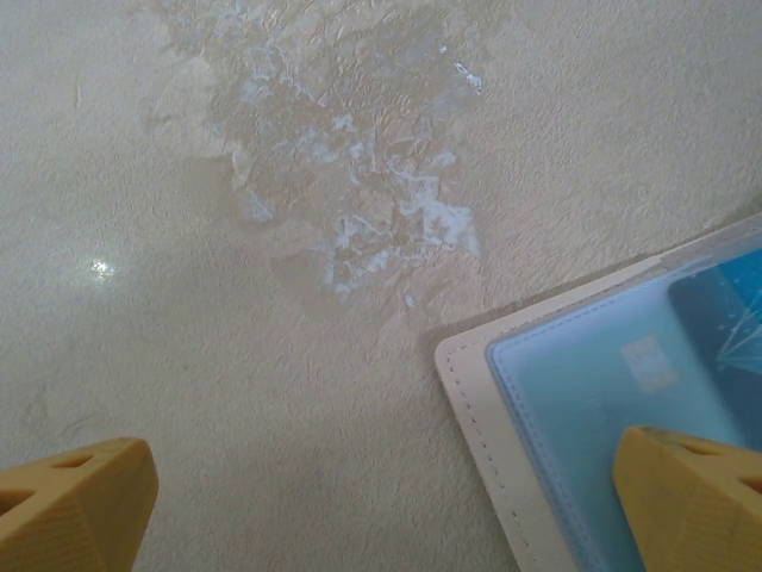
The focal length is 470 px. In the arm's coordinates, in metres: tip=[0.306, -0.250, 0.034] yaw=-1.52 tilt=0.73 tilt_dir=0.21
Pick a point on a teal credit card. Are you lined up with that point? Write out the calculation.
Teal credit card: pixel (664, 352)
Spot straight below the gripper: (391, 445)
Gap right in the image: about 0.062 m
Gap up in the image: about 0.020 m
Image right, in the arm's axes = (cos(yaw), sin(yaw)) = (cos(-1.52), sin(-1.52)) = (0.051, -0.999)
Image up, in the arm's axes = (-sin(yaw), cos(yaw)) = (0.999, 0.051)
Move = gap right * image right + gap up * image up = 0.062 * (0.051, -0.999) + 0.020 * (0.999, 0.051) = (0.023, -0.061) m
Target = tip + move = (0.306, -0.250) + (0.023, -0.061) = (0.329, -0.311) m
Distance to move = sqrt(0.023^2 + (-0.061)^2) = 0.065 m
Lined up (within 0.02 m)? 0.065 >= 0.02, so no
